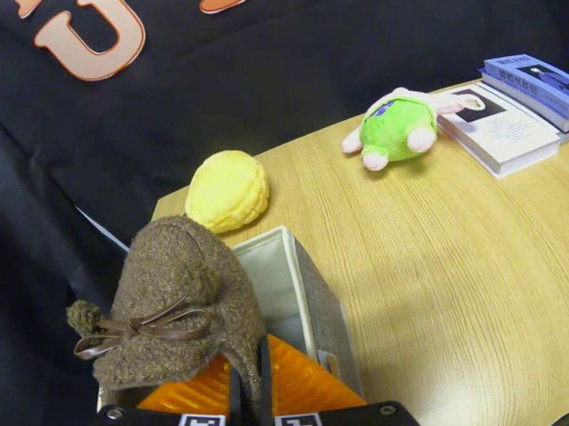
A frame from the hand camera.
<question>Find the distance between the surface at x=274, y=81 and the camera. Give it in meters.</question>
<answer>The distance from the camera to the surface at x=274, y=81 is 0.610 meters.</answer>
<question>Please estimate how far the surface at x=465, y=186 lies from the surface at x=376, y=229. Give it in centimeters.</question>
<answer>Measured point to point, the surface at x=465, y=186 and the surface at x=376, y=229 are 15.6 centimeters apart.</answer>
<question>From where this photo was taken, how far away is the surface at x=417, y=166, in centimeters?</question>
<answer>The distance between the lens and the surface at x=417, y=166 is 42.7 centimeters.</answer>
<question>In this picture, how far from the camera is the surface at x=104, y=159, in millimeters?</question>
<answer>Seen from the camera, the surface at x=104, y=159 lies at a depth of 724 millimeters.</answer>
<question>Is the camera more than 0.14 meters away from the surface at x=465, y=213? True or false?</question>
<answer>true</answer>
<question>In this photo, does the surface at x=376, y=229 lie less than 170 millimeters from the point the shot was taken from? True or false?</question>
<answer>false</answer>
